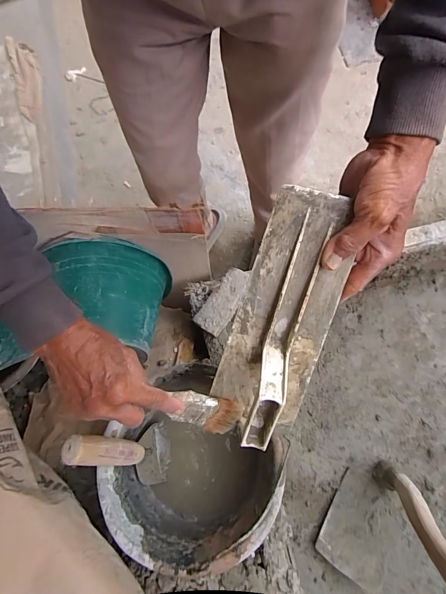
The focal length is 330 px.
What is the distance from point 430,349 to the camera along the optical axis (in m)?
0.95

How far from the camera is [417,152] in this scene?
27.3cm

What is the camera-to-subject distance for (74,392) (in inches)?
12.13

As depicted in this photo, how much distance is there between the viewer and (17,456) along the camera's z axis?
1.358ft

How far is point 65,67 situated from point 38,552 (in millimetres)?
1579

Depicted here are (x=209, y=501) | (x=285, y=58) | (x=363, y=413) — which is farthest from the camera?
(x=363, y=413)

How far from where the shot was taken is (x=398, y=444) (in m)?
0.88

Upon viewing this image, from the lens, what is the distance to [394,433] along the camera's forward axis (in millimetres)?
891

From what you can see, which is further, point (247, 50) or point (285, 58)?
point (247, 50)

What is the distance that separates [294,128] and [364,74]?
0.92 m

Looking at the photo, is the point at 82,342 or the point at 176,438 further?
the point at 176,438

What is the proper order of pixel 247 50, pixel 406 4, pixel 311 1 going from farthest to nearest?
pixel 247 50 → pixel 311 1 → pixel 406 4

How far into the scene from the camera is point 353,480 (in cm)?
85.3

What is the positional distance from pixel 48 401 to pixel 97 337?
404 mm

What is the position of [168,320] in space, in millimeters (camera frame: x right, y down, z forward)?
(-125, 53, 747)

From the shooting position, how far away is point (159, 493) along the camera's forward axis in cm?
52.7

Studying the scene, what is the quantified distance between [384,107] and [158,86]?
0.30 m

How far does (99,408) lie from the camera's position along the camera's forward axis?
11.83 inches

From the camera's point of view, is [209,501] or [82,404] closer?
[82,404]

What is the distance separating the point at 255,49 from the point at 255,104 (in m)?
0.08

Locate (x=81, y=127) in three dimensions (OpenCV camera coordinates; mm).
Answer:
(-526, -630, 1216)

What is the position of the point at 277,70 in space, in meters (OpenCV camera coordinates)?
(0.067, -0.279, 0.403)

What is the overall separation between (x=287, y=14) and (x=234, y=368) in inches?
15.15
